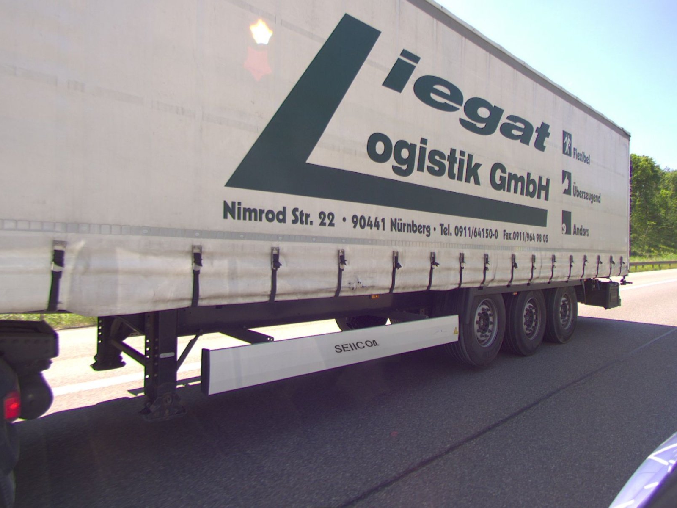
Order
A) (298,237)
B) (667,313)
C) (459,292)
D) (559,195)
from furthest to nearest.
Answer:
1. (667,313)
2. (559,195)
3. (459,292)
4. (298,237)

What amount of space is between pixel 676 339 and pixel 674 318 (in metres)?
2.88

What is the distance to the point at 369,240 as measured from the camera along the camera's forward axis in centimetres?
361

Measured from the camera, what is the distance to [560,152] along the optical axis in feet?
21.6

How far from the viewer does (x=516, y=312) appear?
6.00 meters

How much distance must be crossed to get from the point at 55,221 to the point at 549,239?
6.25 meters

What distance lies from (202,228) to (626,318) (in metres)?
9.98

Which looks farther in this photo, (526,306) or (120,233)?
(526,306)

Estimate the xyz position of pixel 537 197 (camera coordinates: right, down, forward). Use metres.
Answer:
(2.84, -0.77, 6.09)

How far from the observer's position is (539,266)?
6.12m

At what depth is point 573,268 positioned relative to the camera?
6.89 m

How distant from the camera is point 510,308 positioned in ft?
19.8

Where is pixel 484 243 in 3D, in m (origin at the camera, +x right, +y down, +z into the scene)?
(1.74, -0.12, 5.07)

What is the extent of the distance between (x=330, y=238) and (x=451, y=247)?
2.01m

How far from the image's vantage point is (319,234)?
3.20 m

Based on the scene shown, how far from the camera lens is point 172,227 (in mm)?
2483

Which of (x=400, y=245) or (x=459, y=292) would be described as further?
(x=459, y=292)

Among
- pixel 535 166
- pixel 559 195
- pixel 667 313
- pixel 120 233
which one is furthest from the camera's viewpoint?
pixel 667 313

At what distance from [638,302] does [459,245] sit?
11.1m

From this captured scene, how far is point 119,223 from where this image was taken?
228 cm

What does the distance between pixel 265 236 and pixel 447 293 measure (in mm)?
2977

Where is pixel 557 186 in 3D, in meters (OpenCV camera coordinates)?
(3.34, -1.00, 6.52)
